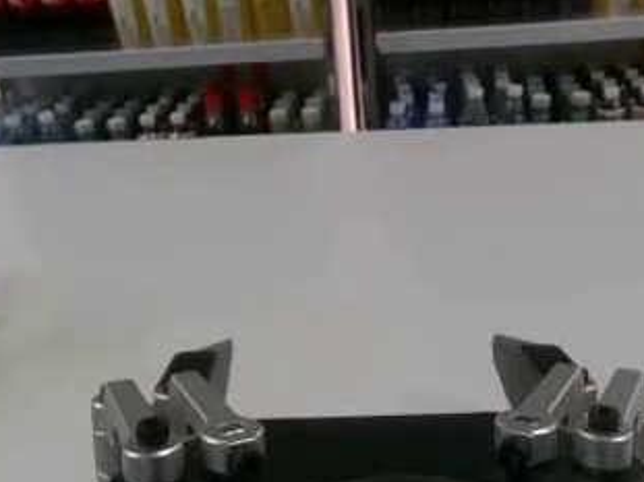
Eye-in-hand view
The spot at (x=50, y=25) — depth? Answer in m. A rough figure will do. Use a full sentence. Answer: Along the camera's viewing axis, the spot at (x=50, y=25) is 1.49 metres out.
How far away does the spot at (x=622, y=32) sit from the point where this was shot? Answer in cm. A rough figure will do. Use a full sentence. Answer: The estimated depth of the spot at (x=622, y=32) from the camera is 130 centimetres.
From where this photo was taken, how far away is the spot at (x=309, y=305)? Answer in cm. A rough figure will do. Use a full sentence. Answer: In this image, the depth of the spot at (x=309, y=305) is roughly 40 centimetres.
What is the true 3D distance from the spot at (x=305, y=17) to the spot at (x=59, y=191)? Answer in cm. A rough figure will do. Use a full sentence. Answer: The direct distance between the spot at (x=305, y=17) and the spot at (x=59, y=191) works out to 91 centimetres.
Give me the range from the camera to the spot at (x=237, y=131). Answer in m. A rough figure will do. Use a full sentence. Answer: From the viewpoint of this photo, the spot at (x=237, y=131) is 1.52 metres away.
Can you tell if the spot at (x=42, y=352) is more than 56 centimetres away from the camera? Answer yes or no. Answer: No.
